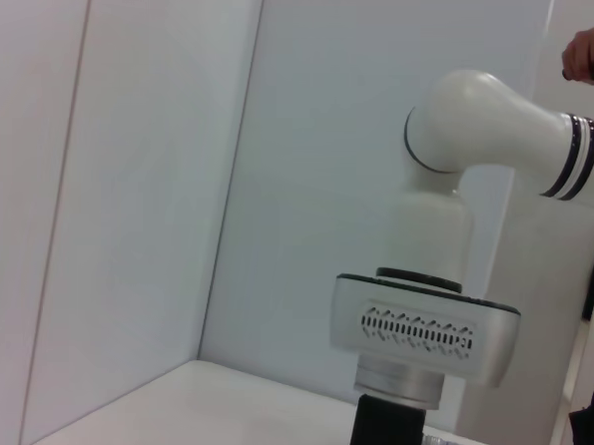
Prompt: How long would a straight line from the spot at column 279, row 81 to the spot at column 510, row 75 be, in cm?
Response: ~31.1 centimetres.

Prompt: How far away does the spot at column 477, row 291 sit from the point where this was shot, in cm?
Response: ~83.5 centimetres.

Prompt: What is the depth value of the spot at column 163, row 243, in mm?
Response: ~751 millimetres.

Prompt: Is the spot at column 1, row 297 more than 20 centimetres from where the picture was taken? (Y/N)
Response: Y.

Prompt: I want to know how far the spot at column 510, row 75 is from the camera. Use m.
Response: ~0.805 metres.

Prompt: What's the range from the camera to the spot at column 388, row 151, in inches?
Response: ~33.2 inches.

